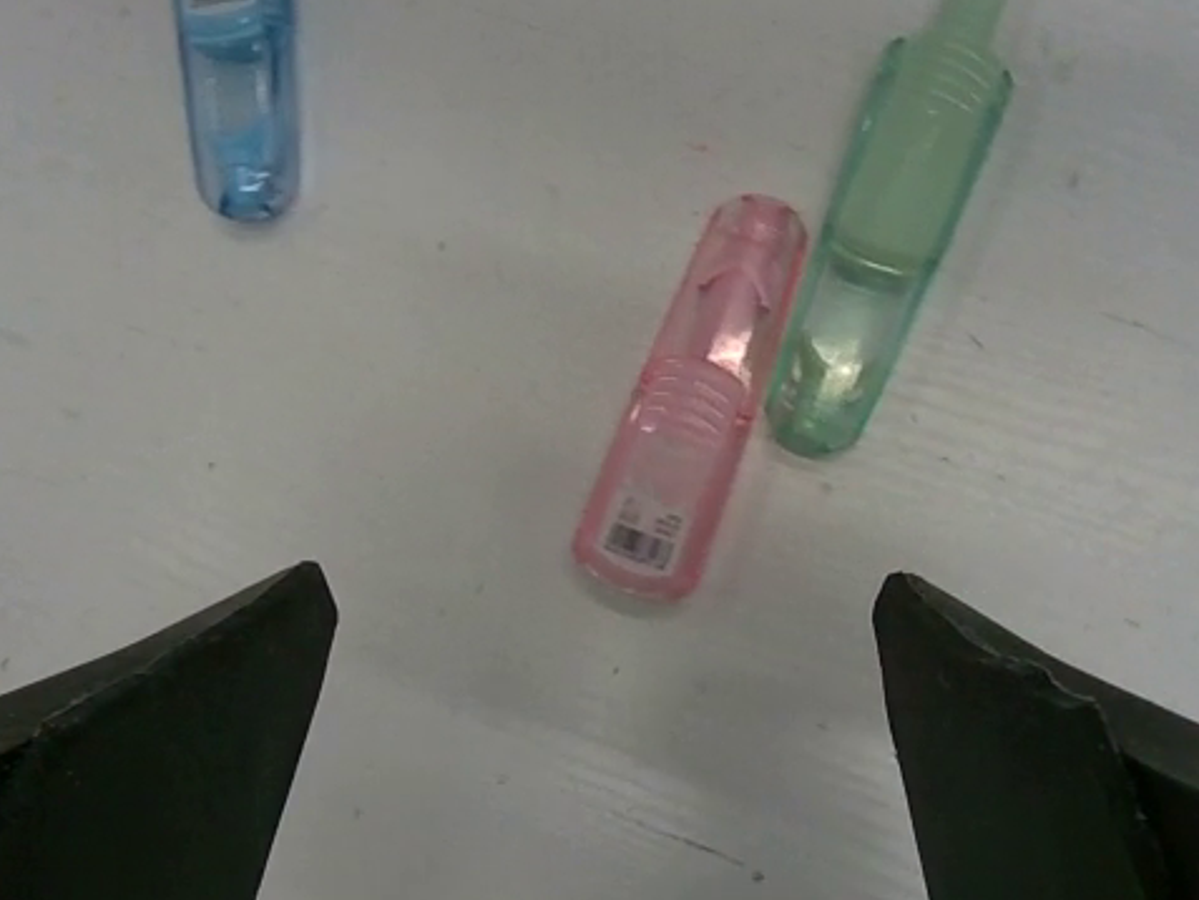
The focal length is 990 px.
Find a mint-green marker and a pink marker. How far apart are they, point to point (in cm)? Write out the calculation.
Mint-green marker: pixel (938, 94), depth ≈ 19.2 cm
Pink marker: pixel (659, 496), depth ≈ 20.0 cm
Difference in the image plane ≈ 9.6 cm
Depth difference = 20.0 - 19.2 = 0.8 cm
Total distance = √(difference in the image plane² + depth difference²) = √(9.6² + 0.8²) = 9.6 cm
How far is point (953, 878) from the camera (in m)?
0.115
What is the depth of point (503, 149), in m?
0.218
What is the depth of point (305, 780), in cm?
22.4
